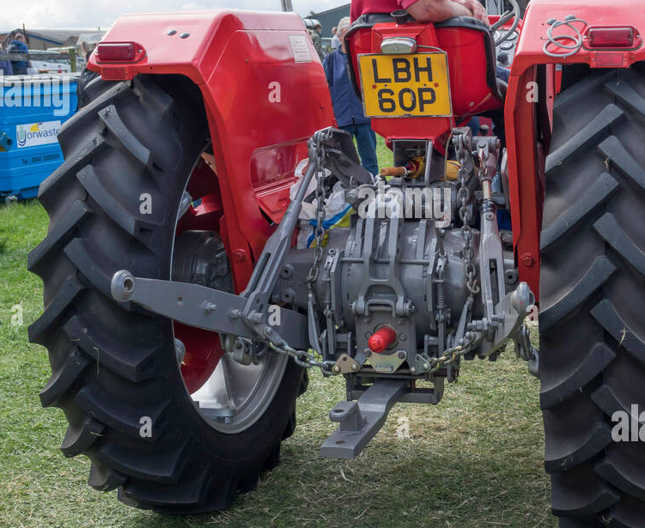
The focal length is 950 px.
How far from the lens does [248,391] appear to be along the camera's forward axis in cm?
377

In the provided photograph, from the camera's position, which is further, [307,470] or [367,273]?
[307,470]

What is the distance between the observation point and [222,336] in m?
3.20

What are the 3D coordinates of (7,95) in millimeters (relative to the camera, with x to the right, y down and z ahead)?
(-3488, -1875, 10831)

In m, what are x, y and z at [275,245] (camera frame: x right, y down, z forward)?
(-0.15, -0.06, 3.16)

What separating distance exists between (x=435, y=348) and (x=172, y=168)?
40.1 inches

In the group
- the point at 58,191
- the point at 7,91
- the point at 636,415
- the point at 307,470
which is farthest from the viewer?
the point at 7,91

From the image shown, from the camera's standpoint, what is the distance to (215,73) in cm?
306

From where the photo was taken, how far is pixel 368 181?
137 inches

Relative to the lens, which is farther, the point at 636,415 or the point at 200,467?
the point at 200,467

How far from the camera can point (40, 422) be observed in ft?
14.6

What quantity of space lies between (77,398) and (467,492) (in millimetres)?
1460

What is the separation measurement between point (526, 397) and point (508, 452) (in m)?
0.64

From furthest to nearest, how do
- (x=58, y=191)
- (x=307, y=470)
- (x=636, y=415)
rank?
1. (x=307, y=470)
2. (x=58, y=191)
3. (x=636, y=415)

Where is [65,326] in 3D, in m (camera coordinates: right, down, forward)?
(-0.77, 0.19, 2.95)

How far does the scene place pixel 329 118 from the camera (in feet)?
12.5

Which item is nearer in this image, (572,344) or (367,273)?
(572,344)

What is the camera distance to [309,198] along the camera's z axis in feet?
11.0

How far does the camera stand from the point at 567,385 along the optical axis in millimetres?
2555

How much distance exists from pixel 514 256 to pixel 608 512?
3.05ft

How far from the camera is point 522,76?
109 inches

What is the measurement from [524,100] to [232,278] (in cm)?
124

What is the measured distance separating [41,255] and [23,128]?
8359 mm
